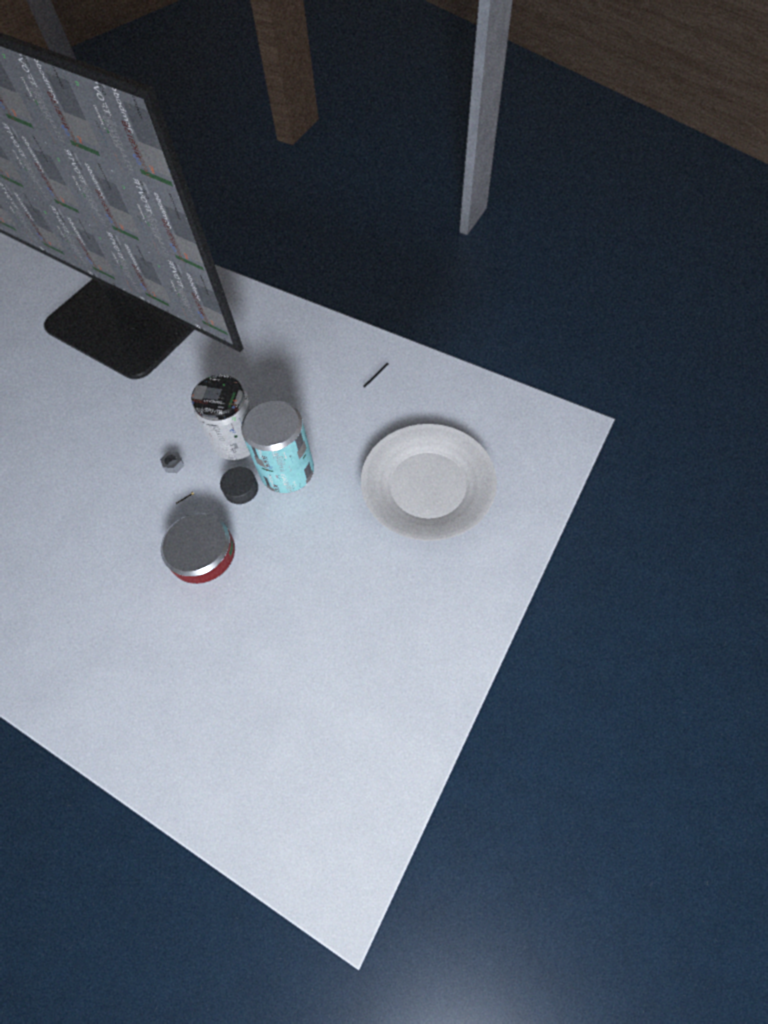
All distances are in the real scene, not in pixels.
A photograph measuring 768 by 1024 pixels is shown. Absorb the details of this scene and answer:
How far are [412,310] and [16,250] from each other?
142.8cm

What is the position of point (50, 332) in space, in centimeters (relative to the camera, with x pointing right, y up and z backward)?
(-52.3, 28.2, -93.8)

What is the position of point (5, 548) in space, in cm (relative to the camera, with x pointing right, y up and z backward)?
(-49.1, -4.7, -77.5)

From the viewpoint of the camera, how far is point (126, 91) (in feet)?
1.762

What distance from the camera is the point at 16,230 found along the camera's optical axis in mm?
905

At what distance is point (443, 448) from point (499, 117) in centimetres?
266.7

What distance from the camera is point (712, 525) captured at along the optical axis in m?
1.775

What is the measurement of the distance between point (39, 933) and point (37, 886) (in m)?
0.096

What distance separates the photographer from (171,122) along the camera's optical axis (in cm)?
285.8

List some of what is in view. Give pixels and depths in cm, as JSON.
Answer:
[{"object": "monitor", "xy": [105, 209], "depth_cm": 71.4}, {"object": "plate", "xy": [428, 482], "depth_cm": 79.2}]

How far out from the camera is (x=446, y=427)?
816 mm

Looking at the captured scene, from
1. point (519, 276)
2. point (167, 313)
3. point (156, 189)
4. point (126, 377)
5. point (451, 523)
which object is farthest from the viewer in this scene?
point (519, 276)

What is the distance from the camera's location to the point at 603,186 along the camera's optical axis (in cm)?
251.8

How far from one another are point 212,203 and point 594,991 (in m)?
2.927

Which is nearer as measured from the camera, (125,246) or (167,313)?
(125,246)

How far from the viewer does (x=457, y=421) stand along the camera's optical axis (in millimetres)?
841

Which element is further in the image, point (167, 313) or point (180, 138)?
point (180, 138)

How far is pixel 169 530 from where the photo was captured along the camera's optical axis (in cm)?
73.9
